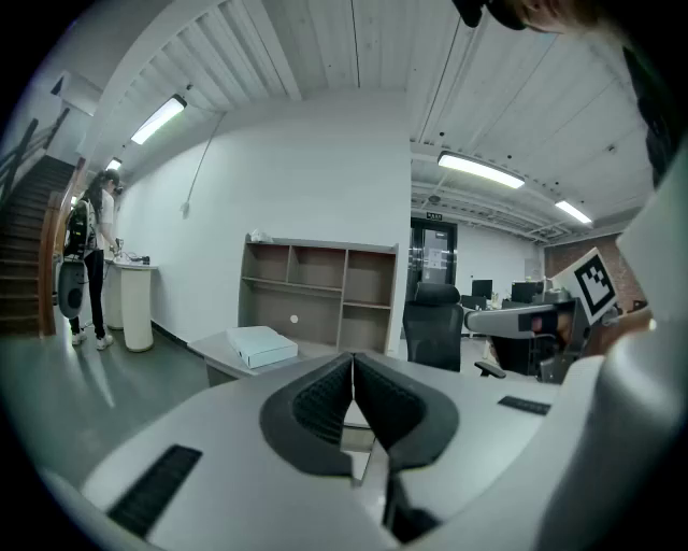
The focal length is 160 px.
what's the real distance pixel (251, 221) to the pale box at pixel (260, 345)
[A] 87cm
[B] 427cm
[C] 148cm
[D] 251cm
[A] 87cm
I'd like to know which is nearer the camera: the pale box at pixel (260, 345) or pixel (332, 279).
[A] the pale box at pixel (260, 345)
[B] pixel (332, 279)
[A] the pale box at pixel (260, 345)
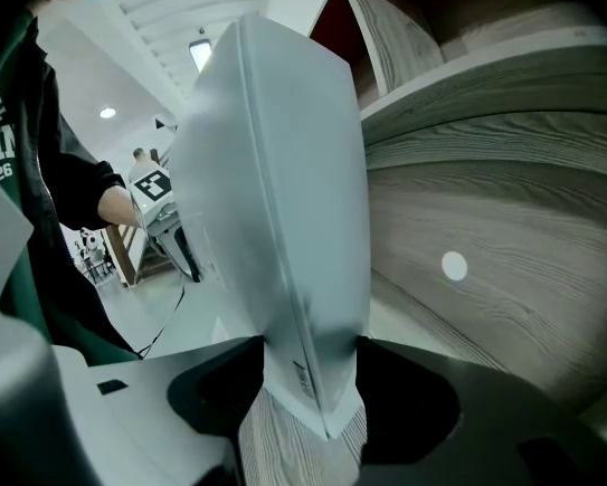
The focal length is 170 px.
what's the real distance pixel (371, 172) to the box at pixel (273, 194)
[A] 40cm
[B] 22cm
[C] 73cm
[A] 40cm
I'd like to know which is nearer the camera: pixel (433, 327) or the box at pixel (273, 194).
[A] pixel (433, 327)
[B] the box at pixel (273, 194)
[B] the box at pixel (273, 194)
